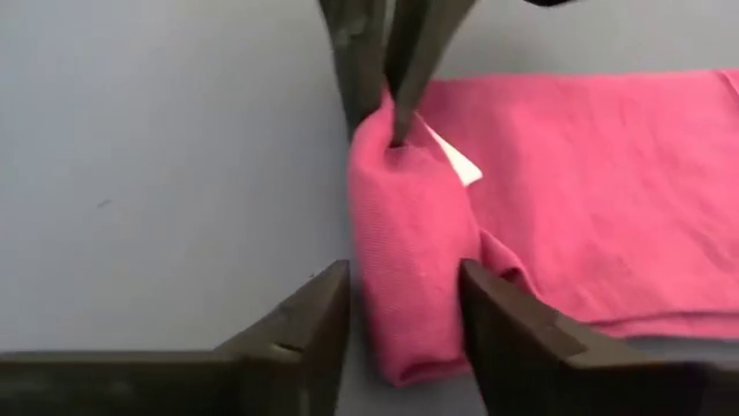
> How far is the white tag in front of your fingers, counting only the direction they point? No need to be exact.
5 centimetres
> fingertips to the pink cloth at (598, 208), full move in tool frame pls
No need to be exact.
8 centimetres right, then 0 centimetres up, then 4 centimetres forward
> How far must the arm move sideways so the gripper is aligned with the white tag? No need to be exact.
3 centimetres right
